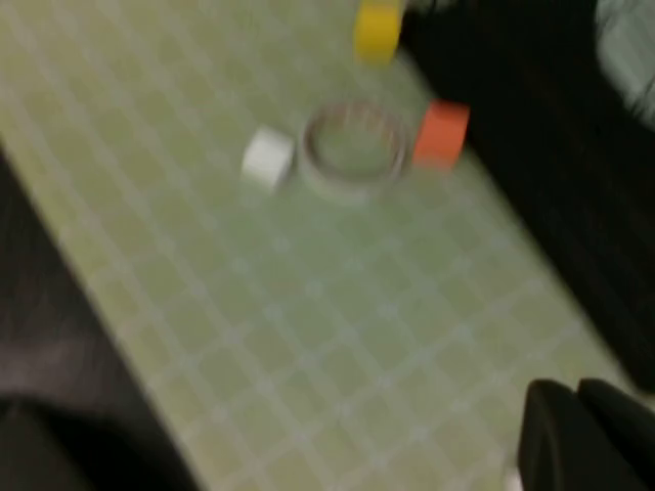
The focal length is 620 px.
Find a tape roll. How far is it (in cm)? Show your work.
Location: (351, 186)
Endpoints: (300, 152), (406, 152)
Apparent span = 406 − 300 = 106 px
Real span ≈ 9.4 cm
Distance = focal length × real span / apparent span = 620 × 9.4 / 106 = 55.0 cm
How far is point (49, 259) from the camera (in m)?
1.024
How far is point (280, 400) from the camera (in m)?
0.480
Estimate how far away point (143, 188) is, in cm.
51.9
